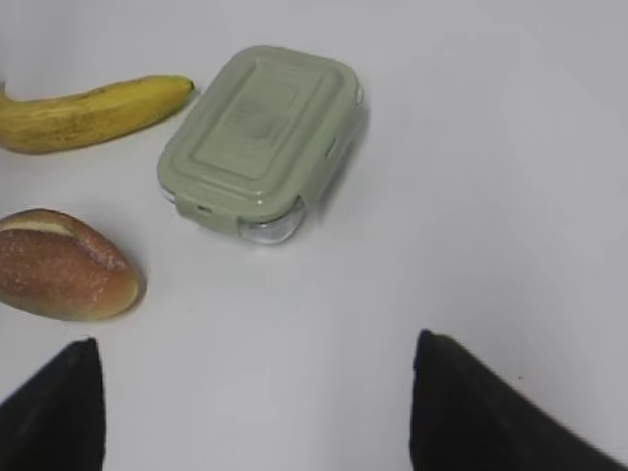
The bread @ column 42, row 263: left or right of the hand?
Left

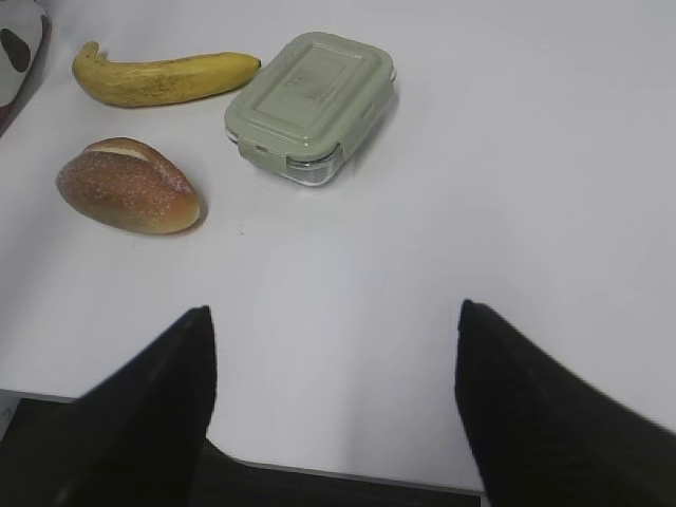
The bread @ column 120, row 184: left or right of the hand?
Left

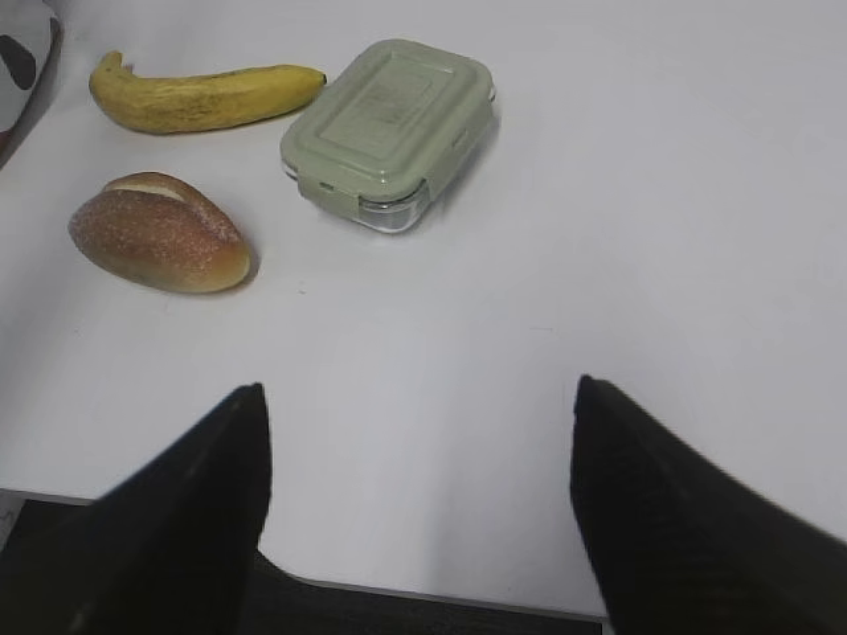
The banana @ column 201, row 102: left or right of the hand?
Left

